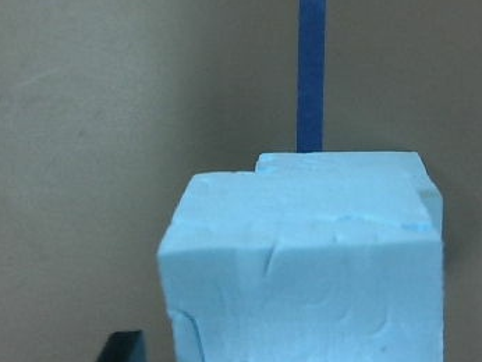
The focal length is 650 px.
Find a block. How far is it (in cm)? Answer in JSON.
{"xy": [301, 262], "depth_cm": 14.4}
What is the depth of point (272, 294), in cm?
14.5
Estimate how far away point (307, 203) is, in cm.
17.3
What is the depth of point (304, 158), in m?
0.24
